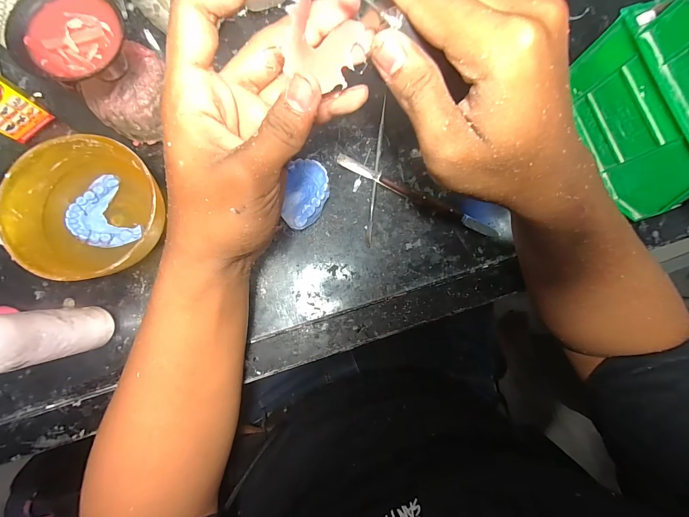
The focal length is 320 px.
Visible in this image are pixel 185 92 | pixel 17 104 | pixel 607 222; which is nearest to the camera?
pixel 185 92

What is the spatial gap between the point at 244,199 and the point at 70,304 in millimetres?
254

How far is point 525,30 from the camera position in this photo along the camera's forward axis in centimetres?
12.5

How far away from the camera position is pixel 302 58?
0.541ft

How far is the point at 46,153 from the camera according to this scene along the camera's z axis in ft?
0.806

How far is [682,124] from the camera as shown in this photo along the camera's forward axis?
245mm

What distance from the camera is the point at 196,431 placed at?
0.759 feet

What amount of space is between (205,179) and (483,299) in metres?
0.271

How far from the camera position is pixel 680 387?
0.236m

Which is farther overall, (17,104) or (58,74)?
(17,104)

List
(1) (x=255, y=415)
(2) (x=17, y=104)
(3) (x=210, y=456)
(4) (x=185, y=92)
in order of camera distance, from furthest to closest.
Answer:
(1) (x=255, y=415) > (2) (x=17, y=104) > (3) (x=210, y=456) > (4) (x=185, y=92)

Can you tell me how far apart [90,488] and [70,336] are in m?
0.107

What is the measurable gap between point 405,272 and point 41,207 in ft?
1.035

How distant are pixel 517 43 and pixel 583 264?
155 millimetres

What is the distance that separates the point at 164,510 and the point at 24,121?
34.9 cm

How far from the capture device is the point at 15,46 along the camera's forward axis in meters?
0.205

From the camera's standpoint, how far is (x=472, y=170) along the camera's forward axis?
0.159m

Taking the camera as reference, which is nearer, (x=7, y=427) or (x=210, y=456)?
(x=210, y=456)

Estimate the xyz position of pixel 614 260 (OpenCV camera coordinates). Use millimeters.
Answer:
(181, 1, 213)

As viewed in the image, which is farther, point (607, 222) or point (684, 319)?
point (684, 319)

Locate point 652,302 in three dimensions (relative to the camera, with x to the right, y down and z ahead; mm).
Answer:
(233, 34, 240)

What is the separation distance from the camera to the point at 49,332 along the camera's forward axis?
0.724ft

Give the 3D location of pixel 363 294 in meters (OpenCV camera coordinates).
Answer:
(0.018, 0.035, 0.308)
